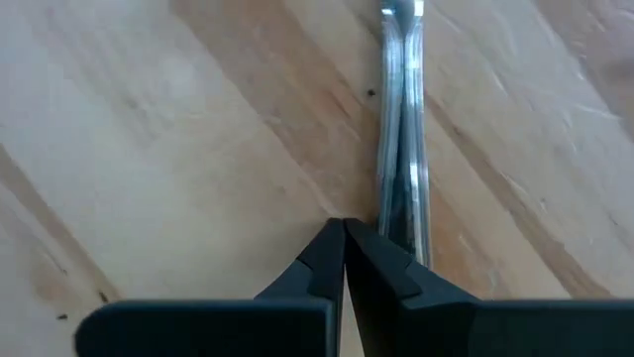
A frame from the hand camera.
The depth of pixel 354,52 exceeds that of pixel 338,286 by 3.1 centimeters.
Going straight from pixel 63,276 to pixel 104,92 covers 6.2 centimeters.
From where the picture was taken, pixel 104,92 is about 9.6 centimeters away.
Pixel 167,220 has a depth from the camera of 10.2 centimeters.
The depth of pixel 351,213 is 10.2 centimeters.
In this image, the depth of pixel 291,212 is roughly 10.2 centimeters.
